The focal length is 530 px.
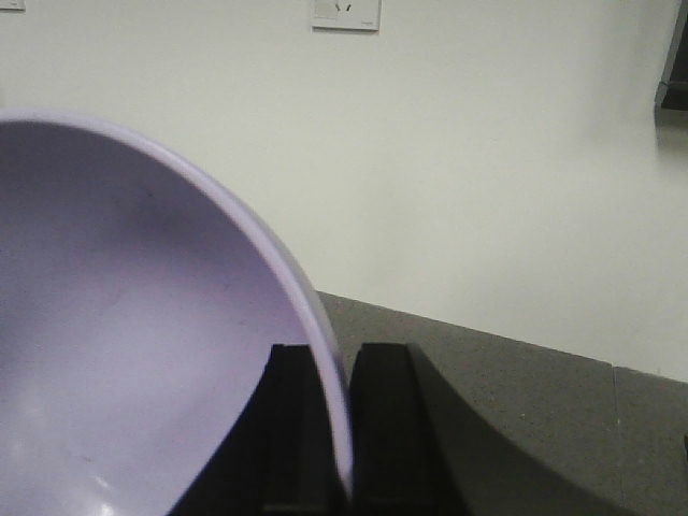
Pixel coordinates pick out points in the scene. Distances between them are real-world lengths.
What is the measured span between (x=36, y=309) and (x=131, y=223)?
4.2 cm

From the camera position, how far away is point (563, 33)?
1.832 ft

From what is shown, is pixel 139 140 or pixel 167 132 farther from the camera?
pixel 167 132

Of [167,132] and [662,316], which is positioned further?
[167,132]

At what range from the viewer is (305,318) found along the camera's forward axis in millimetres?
91

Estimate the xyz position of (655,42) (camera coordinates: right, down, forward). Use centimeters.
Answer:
(30.7, -19.6, 52.9)

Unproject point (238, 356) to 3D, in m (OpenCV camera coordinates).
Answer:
(-0.029, 0.032, 0.149)

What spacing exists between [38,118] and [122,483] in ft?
0.36

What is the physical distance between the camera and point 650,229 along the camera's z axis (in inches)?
23.06

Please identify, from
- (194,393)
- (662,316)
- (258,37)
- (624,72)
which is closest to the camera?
(194,393)

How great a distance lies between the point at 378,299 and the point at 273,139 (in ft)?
0.88

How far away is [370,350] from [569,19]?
0.56m

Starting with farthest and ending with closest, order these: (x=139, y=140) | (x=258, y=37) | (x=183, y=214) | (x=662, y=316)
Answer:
(x=258, y=37)
(x=662, y=316)
(x=183, y=214)
(x=139, y=140)

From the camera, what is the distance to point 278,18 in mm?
676

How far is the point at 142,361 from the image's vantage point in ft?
0.52

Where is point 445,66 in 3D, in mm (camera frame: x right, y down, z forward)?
(117, -202, 614)

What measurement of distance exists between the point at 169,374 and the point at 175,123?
696 mm

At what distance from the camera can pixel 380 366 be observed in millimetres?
105

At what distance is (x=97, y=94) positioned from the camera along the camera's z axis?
0.83 metres

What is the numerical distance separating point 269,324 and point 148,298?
0.04 metres

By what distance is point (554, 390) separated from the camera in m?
0.60

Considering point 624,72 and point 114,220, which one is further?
point 624,72

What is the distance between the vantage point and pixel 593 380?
619 millimetres
